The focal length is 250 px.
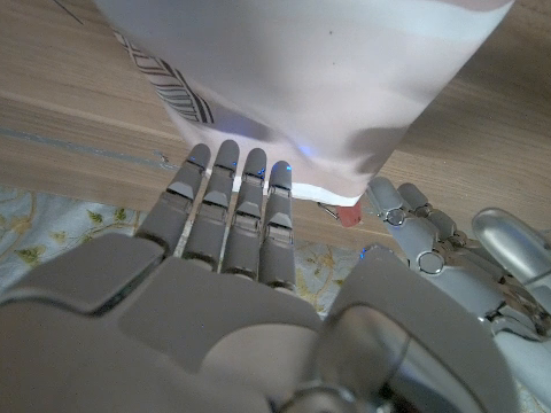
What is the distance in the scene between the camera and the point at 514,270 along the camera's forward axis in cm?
11.9

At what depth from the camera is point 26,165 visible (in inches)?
14.97

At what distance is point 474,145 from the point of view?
0.822 feet

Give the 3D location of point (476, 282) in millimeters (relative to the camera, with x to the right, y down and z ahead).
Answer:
(115, 41, 151)

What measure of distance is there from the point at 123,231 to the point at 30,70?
0.394 meters

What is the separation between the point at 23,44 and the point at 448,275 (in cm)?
32.5

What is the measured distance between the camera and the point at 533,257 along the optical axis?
114mm

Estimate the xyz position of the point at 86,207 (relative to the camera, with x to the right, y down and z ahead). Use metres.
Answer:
(-0.410, 0.002, 0.534)

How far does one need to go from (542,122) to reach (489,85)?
0.234 ft

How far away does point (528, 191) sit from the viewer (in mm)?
324

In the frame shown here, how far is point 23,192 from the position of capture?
0.505 meters

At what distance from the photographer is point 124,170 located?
0.364m

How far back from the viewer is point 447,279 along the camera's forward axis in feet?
0.513

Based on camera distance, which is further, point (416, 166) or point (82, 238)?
point (82, 238)

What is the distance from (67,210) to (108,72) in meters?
0.459

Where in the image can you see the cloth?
(334, 79)

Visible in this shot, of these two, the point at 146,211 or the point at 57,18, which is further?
the point at 146,211

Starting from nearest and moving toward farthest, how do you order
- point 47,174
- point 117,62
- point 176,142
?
point 117,62, point 176,142, point 47,174
